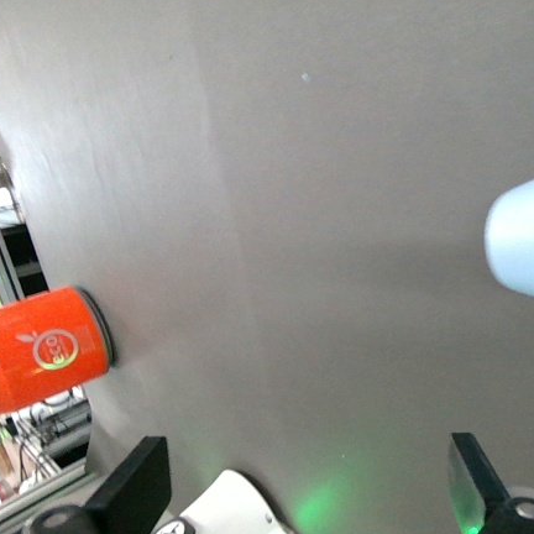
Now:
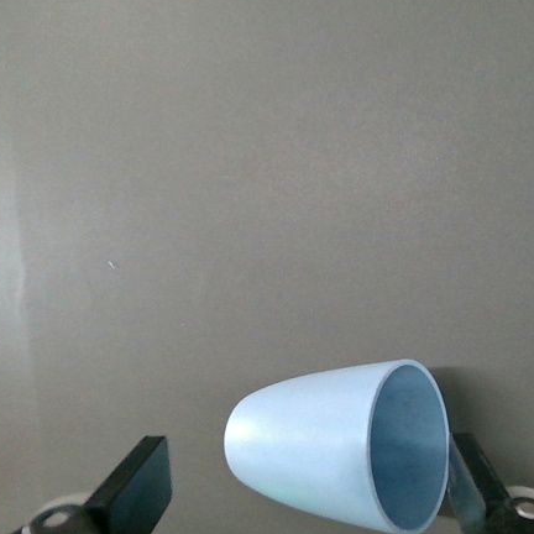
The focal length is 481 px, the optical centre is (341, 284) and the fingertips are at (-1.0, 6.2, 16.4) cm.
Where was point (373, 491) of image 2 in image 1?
out of view
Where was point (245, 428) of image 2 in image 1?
[528, 227]
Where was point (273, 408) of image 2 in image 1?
out of view
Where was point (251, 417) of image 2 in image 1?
[533, 210]
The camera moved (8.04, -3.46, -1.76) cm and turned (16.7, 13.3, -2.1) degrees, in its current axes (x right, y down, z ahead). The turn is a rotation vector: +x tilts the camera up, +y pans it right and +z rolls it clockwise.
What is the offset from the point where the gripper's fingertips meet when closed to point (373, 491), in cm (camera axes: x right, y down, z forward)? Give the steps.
Same point in image 1: out of view, so can't triangulate
Depth ≈ 18.8 cm
Right of the camera = (x - centre x) * depth / focal length = (373 - 341) * 18.8 / 481 = 1.3 cm
Down from the camera = (y - centre y) * depth / focal length = (491 - 284) * 18.8 / 481 = 8.1 cm
Offset = (right, down, depth) - fingertips = (1.3, 8.1, 18.8) - (-1.0, 6.2, 16.4) = (2.3, 1.9, 2.4) cm
Would the fingertips close on that exact spot? no
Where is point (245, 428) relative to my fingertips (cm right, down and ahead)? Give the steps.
Same point in image 1: (528, 227)
Lens distortion: small
Without the rotation = (528, 227) rotated by (-16.7, -13.3, 2.1) degrees = (408, 373)
Parallax in x = 408 - 245 = 163 px
Pixels from centre = 408 - 341 = 67 px
Depth = (focal length * move right - pixels from centre * move ahead) / parallax = (481 * 8.04 - 67 * (-1.76)) / 163 = (3867.24 - (-117.92)) / 163 = 3985.16 / 163 = 24.4 cm
Right of the camera = (x - centre x) * depth / focal length = (245 - 341) * 24.4 / 481 = -4.9 cm
Down from the camera = (y - centre y) * depth / focal length = (428 - 284) * 24.4 / 481 = 7.3 cm
Offset = (right, down, depth) - fingertips = (-4.9, 7.3, 24.4) - (-1.0, 6.2, 16.4) = (-3.9, 1.1, 8.0) cm
Would the fingertips close on that exact spot? no
